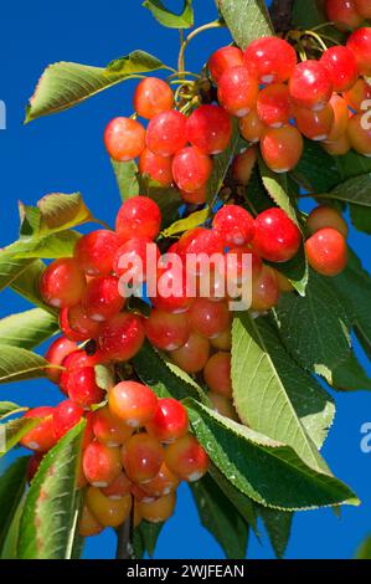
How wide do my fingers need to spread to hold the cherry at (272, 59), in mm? Best guess: 22 millimetres.
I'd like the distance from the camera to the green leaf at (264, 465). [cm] Looks like 61.7 centimetres.
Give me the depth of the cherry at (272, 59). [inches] It's 25.3 inches away.
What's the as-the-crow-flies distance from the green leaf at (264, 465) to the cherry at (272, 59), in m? Roughly 0.179 metres in a straight line.
